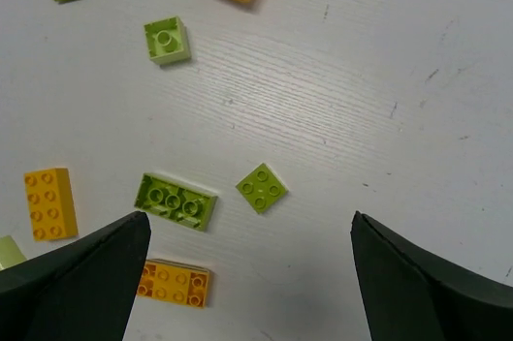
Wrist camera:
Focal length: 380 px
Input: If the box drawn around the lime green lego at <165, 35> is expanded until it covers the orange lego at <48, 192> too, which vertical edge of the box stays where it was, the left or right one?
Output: Right
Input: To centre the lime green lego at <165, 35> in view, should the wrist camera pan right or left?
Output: Left
